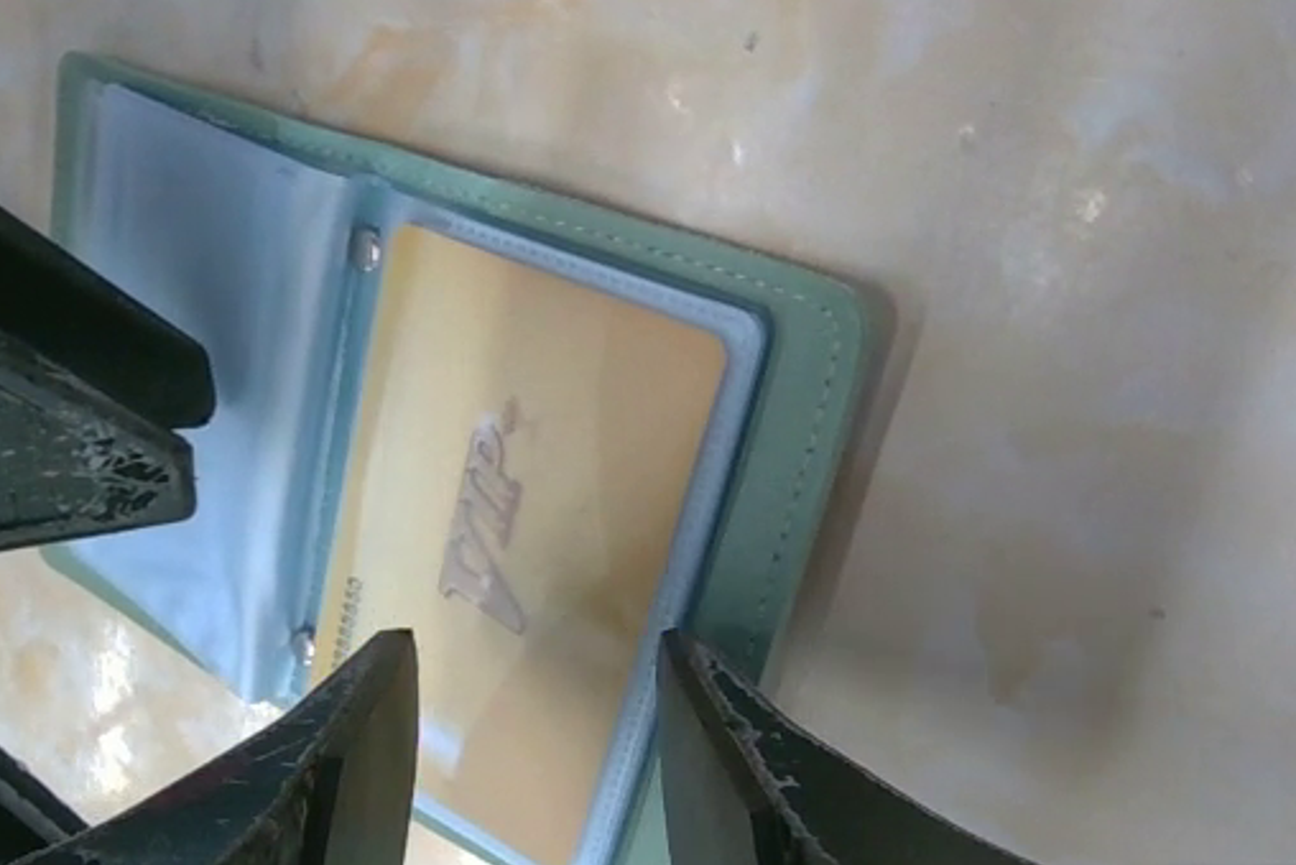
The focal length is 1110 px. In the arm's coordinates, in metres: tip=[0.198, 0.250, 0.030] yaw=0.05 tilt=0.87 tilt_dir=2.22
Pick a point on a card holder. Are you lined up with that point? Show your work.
Card holder: at (516, 442)
Going straight down, the gripper lands at: (578, 633)
Error right in the image ≈ -0.010 m
Error up in the image ≈ 0.027 m
Image right, in the arm's axes = (cos(yaw), sin(yaw)) = (cos(0.05), sin(0.05)) = (0.999, 0.050)
Image up, in the arm's axes = (-sin(yaw), cos(yaw)) = (-0.050, 0.999)
Move = error right · image right + error up · image up = -0.010 · (0.999, 0.050) + 0.027 · (-0.050, 0.999) = (-0.011, 0.026) m
Target = tip + move = (0.198, 0.250) + (-0.011, 0.026) = (0.187, 0.276) m
Distance to move = √((-0.011)² + 0.026²) = 0.028 m
Lined up (within 0.02 m)? 0.028 ≥ 0.02, so no
